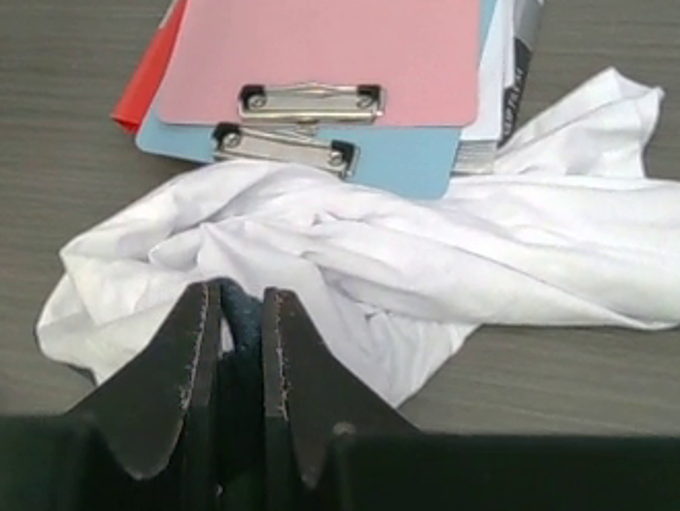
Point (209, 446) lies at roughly 94 millimetres from the camera.
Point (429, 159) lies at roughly 512 millimetres from the camera.
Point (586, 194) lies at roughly 475 millimetres from the camera.
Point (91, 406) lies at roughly 86 millimetres from the camera.
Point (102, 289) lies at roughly 475 millimetres from the camera.
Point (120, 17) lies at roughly 641 millimetres from the camera.
